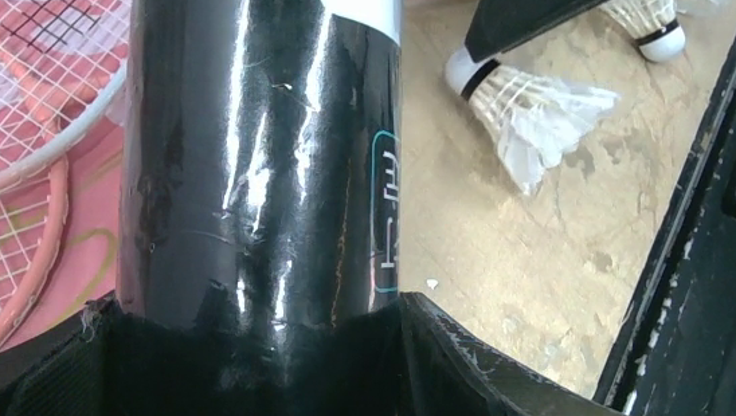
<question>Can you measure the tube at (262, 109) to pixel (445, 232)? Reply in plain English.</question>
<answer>It's about 20.9 cm.</answer>
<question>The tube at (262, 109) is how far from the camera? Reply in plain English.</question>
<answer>It's roughly 10.7 cm from the lens.</answer>
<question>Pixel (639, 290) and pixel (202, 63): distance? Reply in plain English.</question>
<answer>~30.1 cm</answer>
